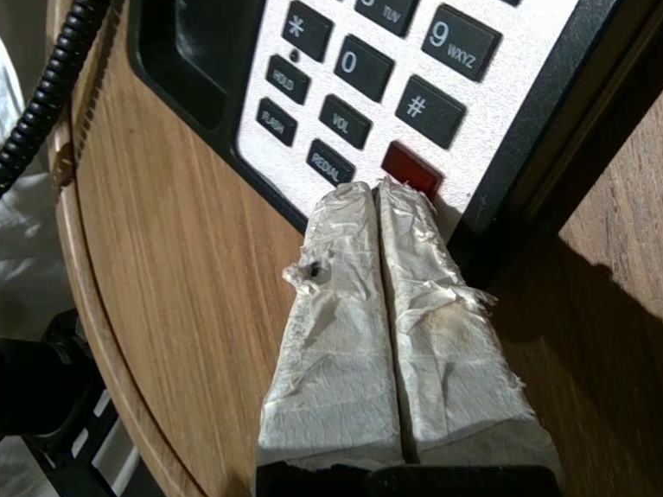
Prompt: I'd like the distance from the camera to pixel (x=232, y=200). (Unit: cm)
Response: 22.4 cm.

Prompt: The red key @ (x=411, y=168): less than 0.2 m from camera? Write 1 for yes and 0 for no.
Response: 1

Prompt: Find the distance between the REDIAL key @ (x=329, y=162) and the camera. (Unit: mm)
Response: 141 mm.

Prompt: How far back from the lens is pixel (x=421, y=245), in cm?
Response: 10.1 cm.

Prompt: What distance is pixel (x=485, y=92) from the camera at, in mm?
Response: 107 mm.

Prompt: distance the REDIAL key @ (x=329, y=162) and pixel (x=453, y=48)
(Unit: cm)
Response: 4.4 cm.

